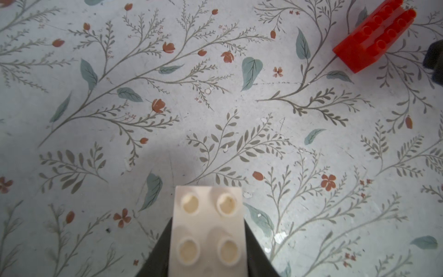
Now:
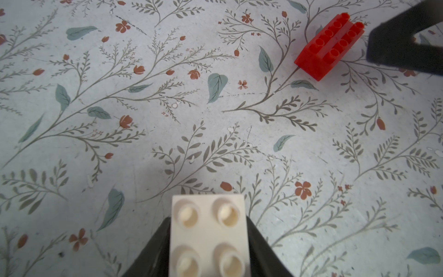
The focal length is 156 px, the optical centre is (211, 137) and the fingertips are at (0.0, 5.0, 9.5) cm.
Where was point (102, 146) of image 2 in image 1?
[136, 130]
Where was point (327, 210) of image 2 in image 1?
[347, 201]
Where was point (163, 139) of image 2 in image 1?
[197, 126]
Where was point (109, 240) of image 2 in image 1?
[151, 219]
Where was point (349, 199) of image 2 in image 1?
[369, 192]
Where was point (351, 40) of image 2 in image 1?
[400, 30]
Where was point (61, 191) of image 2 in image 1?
[100, 173]
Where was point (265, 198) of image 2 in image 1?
[294, 188]
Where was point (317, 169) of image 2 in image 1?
[343, 164]
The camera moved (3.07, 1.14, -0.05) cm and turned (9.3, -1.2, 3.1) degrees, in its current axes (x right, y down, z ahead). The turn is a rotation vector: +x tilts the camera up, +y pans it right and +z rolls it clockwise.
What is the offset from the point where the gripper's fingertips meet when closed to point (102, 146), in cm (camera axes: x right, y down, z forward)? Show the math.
Same point in image 1: (136, 130)
Lens distortion: small
Corrected for the turn = (136, 130) rotated by (-9.3, 1.2, -3.1) degrees = (140, 159)
Shift in x = 140 - 102 = 38 px
Pixels from centre = 140 - 211 = -71 px
Depth = (focal length * move right - pixels from centre * move ahead) / shift = (156 * 3.07 - (-71) * (-0.05)) / 38 = (478.92 - 3.55) / 38 = 475.37 / 38 = 12.5 cm
Right of the camera = (x - centre x) * depth / focal length = (102 - 211) * 12.5 / 156 = -8.7 cm
Down from the camera = (y - centre y) * depth / focal length = (146 - 137) * 12.5 / 156 = 0.7 cm
From the fingertips = (right, down, depth) - fingertips = (-8.7, 0.7, 12.5) - (0.0, 5.0, 9.5) = (-8.7, -4.3, 3.0) cm
Between the fingers? no
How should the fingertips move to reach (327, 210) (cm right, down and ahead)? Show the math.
Same point in image 1: (347, 201)
Lens distortion: small
Corrected for the turn = (347, 201) rotated by (-9.3, 1.2, -3.1) degrees = (369, 226)
Shift in x = 369 - 327 = 42 px
Pixels from centre = 369 - 211 = 158 px
Depth = (focal length * move right - pixels from centre * move ahead) / shift = (156 * 3.07 - 158 * (-0.05)) / 42 = (478.92 - (-7.9)) / 42 = 486.82 / 42 = 11.6 cm
Right of the camera ≈ 8.7 cm
Down from the camera ≈ 5.1 cm
From the fingertips = (right, down, depth) - fingertips = (8.7, 5.1, 11.6) - (0.0, 5.0, 9.5) = (8.7, 0.1, 2.1) cm
Between the fingers? no
